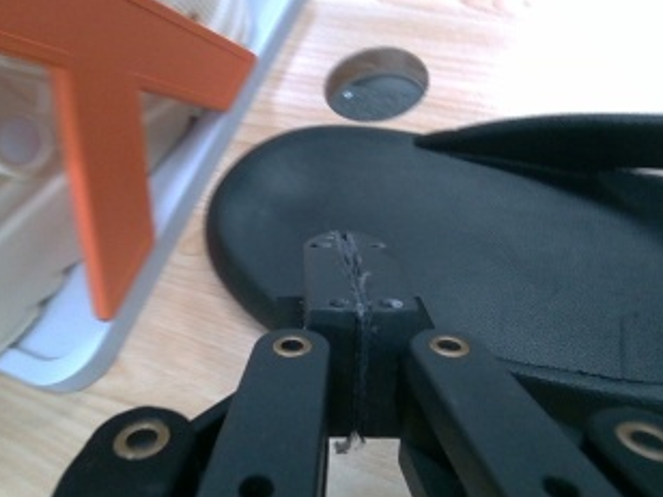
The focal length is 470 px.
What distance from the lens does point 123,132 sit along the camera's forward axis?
0.517ft

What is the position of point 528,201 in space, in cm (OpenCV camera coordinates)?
(6.4, -1.6, 15.7)

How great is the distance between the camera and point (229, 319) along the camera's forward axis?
0.180 m

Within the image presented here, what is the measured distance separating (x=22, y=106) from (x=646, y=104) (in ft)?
0.776

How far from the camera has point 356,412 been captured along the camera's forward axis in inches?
3.27

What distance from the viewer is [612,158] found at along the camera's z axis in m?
0.146

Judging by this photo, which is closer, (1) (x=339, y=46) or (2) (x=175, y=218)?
(2) (x=175, y=218)

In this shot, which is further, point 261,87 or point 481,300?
point 261,87

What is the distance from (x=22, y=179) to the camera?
15.9cm

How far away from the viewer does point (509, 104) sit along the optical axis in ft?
0.683

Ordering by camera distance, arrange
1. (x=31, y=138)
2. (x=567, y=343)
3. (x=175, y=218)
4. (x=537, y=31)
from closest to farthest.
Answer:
(x=567, y=343)
(x=31, y=138)
(x=175, y=218)
(x=537, y=31)

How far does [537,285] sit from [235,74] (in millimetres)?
159

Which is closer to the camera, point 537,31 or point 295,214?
point 295,214

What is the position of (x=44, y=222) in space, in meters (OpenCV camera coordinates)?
(-0.107, -0.010, 0.168)

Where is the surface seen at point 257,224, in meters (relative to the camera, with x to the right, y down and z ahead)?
(-0.027, -0.009, 0.168)

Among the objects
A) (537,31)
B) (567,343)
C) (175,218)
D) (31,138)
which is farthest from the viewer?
(537,31)

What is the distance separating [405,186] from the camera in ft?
0.545

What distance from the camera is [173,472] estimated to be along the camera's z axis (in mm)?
50

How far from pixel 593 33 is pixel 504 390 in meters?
0.218

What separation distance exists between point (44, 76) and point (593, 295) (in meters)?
0.185

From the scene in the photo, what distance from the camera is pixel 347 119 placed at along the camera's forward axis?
220 millimetres

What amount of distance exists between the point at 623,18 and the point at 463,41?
0.070 meters

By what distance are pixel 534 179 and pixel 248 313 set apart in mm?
109
